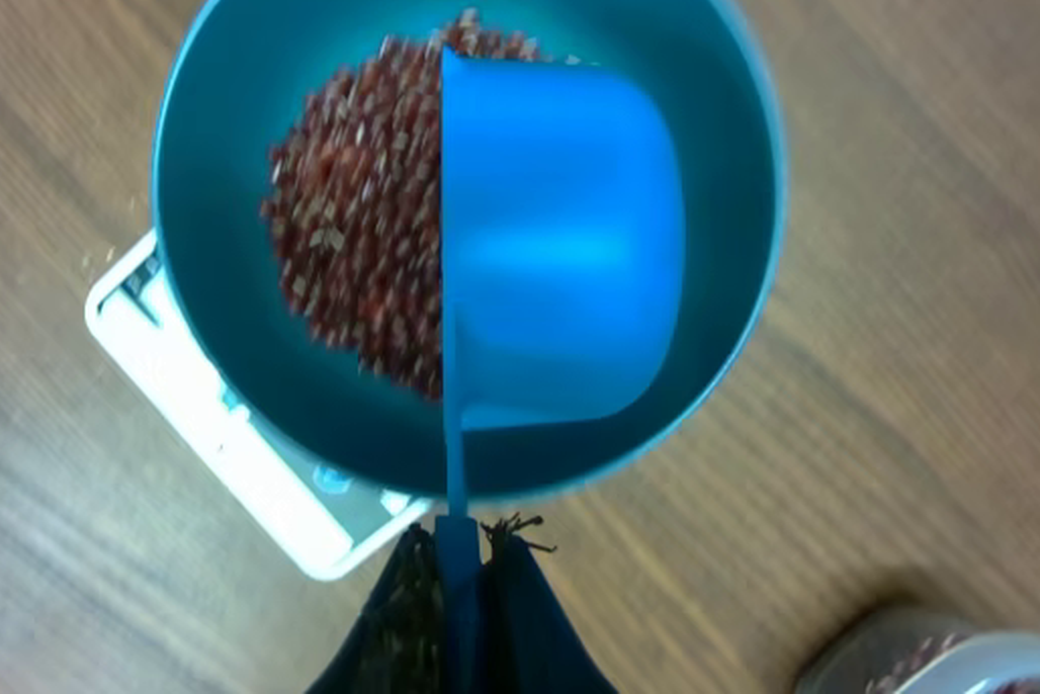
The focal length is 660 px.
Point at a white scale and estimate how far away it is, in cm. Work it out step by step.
Location: (328, 514)
Endpoints: (102, 277), (378, 548)
Size in pixels = sqrt((378 - 102)^2 + (548 - 277)^2) = 387 px
Actual size ≈ 15.4 cm
Depth = focal length * actual size / size in pixels = 660 * 15.4 / 387 = 26.3 cm
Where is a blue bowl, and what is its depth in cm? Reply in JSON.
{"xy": [292, 23], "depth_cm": 19.3}
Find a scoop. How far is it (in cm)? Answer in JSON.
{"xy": [553, 225], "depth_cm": 18.1}
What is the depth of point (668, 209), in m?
0.195
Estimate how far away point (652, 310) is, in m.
0.190
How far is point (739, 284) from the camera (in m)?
0.181
